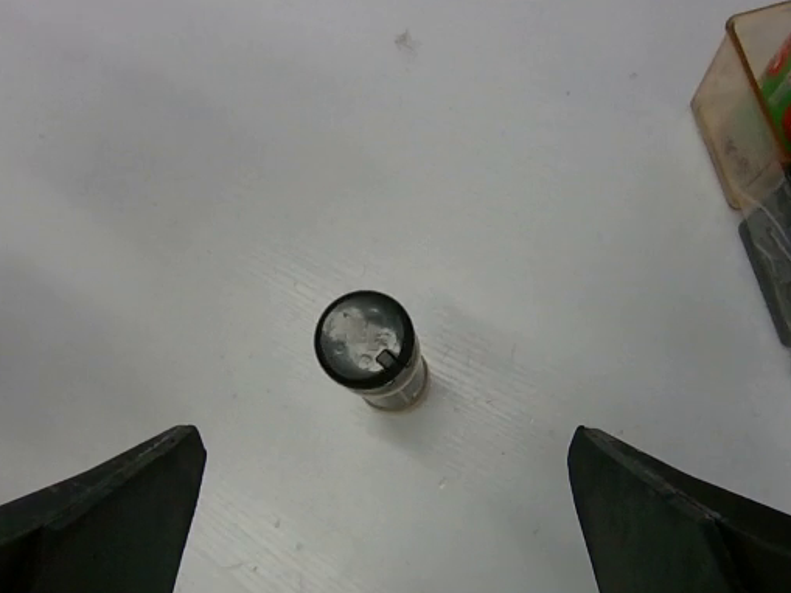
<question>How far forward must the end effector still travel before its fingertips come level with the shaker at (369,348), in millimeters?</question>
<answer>76 millimeters</answer>
